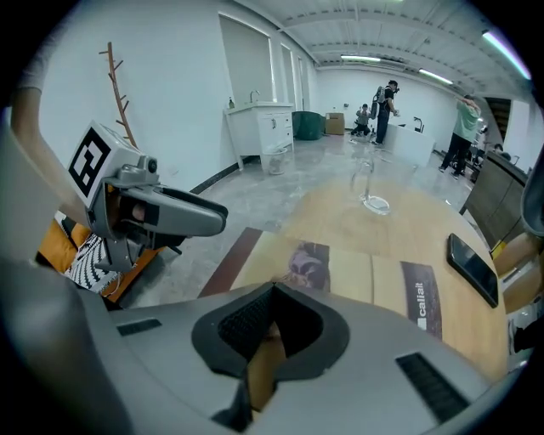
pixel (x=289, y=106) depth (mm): 1622
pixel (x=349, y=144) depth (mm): 2397
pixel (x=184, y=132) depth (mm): 1012
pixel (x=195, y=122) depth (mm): 1063
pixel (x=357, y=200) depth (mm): 233
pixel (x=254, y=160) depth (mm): 1995
